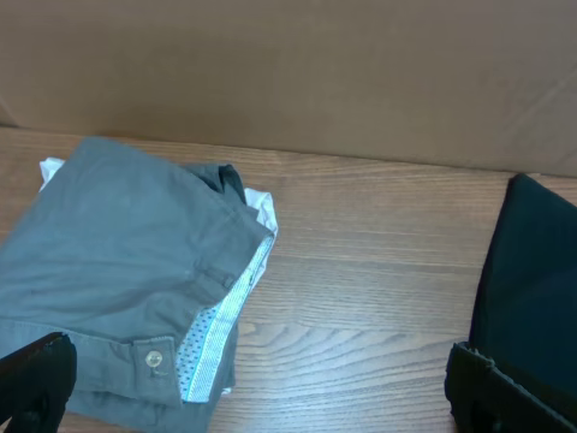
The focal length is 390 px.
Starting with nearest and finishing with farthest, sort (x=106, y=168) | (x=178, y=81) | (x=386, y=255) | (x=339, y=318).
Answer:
1. (x=106, y=168)
2. (x=178, y=81)
3. (x=339, y=318)
4. (x=386, y=255)

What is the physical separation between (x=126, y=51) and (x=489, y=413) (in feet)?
1.47

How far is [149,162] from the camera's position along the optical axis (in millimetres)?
427

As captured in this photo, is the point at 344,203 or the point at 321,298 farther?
the point at 344,203

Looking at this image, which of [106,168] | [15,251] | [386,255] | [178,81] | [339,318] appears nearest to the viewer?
[15,251]

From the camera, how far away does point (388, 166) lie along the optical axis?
0.60 meters

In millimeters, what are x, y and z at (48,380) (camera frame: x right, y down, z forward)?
(-52, 36, 81)

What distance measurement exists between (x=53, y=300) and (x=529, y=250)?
603mm

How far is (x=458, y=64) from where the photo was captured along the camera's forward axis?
0.43 m

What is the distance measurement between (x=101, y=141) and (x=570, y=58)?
1.717 ft

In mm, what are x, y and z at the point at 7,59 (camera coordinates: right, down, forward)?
(-316, -177, 416)

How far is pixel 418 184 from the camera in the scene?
1.954 feet

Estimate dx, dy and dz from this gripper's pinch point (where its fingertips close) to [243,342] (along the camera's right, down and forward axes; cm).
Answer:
(-4.7, 11.5, 36.3)

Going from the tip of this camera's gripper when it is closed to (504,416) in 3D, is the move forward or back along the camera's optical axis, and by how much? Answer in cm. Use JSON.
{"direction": "back", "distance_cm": 1.7}

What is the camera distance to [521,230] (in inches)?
23.01

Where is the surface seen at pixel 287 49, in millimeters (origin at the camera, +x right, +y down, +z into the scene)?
(-1, -175, 410)

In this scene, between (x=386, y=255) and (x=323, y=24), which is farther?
(x=386, y=255)

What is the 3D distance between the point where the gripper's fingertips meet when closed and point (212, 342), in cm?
29.8

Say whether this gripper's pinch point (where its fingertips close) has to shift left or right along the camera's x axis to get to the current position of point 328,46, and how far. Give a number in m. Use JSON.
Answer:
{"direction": "right", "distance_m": 0.048}

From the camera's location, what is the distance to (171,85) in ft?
1.50

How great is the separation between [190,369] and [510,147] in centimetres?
52.6

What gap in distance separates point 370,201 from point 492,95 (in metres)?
0.20

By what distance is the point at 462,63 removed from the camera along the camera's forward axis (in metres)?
0.43

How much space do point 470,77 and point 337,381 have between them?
1.243 ft

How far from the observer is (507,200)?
23.92 inches

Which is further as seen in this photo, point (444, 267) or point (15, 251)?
point (444, 267)

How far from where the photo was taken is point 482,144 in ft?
1.88
